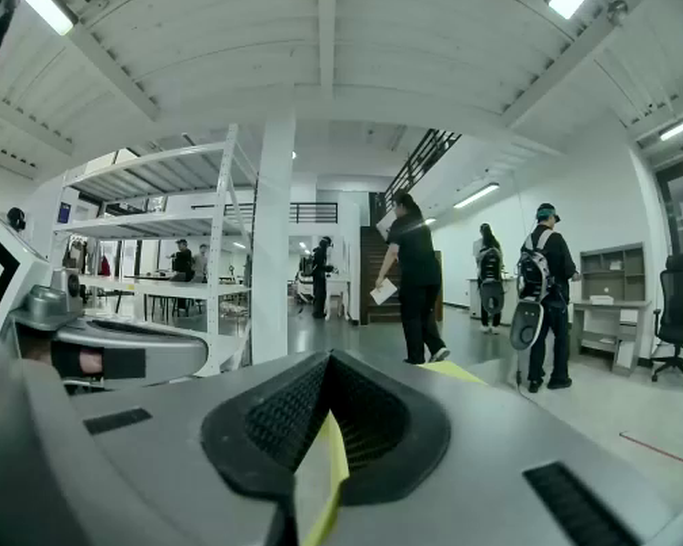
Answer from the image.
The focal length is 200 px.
Input: Camera-to-spot at pixel 189,118 range? Report lengths in centimetres. No need to be exact. Format: JSON
Output: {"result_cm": 143}
Input: Camera-to-spot at pixel 476,168 range? Report lengths in centimetres. No need to be exact. Format: JSON
Output: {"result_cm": 272}
Input: Under 68 cm from the camera, the spot at pixel 151,179? Format: JSON
Output: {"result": false}
Input: Which is nearer in depth, the spot at pixel 321,275 or the spot at pixel 203,324? Format: JSON
Output: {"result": "spot at pixel 203,324"}
Input: Give me the depth of the spot at pixel 180,80. Report lengths in centimetres. No need to be exact. Format: JSON
Output: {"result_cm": 111}
